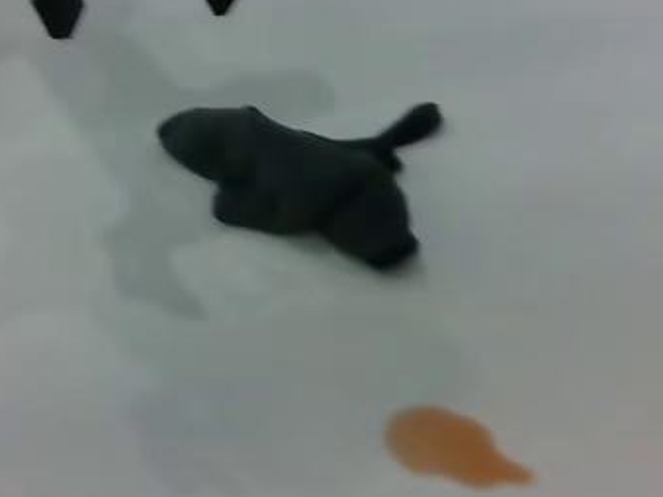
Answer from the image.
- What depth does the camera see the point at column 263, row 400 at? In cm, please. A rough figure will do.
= 44
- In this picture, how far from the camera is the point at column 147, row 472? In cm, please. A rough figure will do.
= 41
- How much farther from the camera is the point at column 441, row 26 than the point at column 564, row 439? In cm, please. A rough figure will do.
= 25
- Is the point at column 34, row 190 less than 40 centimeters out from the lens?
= no
